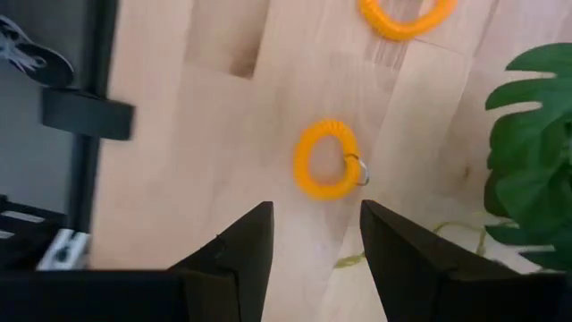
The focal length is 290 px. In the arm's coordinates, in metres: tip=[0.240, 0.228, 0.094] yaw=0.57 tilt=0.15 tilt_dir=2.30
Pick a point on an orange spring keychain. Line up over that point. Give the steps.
Orange spring keychain: at (326, 128)
Going straight down, the gripper lands at: (305, 158)
Offset right in the picture ≈ 0.014 m
Offset up in the picture ≈ 0.022 m
Picture right, in the arm's axes = (cos(yaw), sin(yaw)) = (cos(0.57), sin(0.57)) = (0.842, 0.540)
Picture up, in the arm's axes = (-sin(yaw), cos(yaw)) = (-0.540, 0.842)
Move = offset right · picture right + offset up · picture up = 0.014 · (0.842, 0.540) + 0.022 · (-0.540, 0.842) = (0.000, 0.026) m
New position = tip + move = (0.240, 0.228) + (0.000, 0.026) = (0.240, 0.254) m
Length of the move = √(0.000² + 0.026²) = 0.026 m
Lined up to begin with (within 0.02 m)? 0.026 ≥ 0.02, so no
